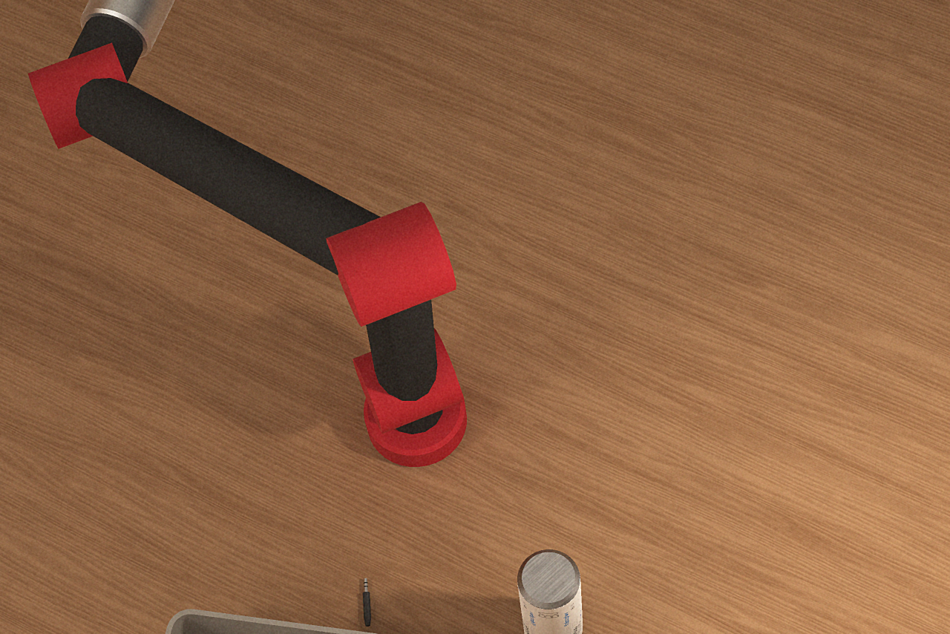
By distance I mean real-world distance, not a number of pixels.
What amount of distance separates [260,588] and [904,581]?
0.585 meters

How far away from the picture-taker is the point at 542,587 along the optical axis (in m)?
1.611

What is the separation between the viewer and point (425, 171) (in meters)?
1.967

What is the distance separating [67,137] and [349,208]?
0.344 metres

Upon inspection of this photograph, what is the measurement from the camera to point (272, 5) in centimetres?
207.8

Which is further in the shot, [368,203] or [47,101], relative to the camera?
[368,203]

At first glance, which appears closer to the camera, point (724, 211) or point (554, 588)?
point (554, 588)

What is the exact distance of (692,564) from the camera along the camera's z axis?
1.752m

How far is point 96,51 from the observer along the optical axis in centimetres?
171.2

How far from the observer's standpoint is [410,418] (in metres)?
1.736

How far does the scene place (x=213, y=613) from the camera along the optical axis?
1675 millimetres

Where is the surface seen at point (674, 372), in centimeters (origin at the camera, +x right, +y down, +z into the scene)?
(19.1, 5.3, 184.3)

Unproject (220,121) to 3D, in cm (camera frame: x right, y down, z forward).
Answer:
(-26.6, -20.5, 201.2)

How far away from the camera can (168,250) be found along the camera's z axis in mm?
1943

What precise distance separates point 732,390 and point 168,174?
57.6 cm

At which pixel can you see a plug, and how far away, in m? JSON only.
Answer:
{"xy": [367, 603], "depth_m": 1.748}

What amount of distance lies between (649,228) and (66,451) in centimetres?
61.1

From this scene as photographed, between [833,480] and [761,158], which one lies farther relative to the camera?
[761,158]
